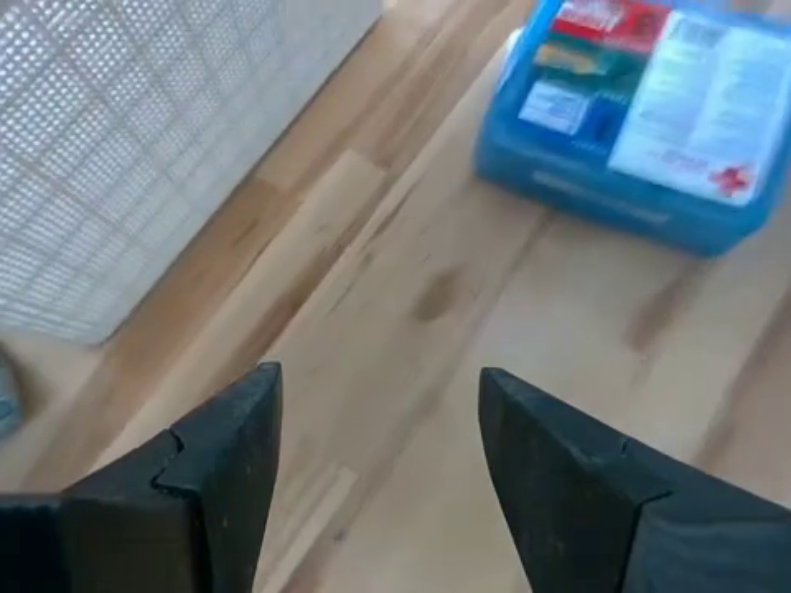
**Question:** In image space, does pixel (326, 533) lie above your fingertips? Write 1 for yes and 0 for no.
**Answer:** 0

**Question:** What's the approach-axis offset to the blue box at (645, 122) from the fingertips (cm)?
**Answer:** 20.9

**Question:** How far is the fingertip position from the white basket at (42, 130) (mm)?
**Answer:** 185

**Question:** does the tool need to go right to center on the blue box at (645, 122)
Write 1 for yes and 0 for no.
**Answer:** 1

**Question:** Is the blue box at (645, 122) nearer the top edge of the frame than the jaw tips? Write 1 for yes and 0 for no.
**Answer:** 1

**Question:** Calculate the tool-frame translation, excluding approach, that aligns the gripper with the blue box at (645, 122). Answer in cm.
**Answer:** 15.6 to the right, 4.8 up

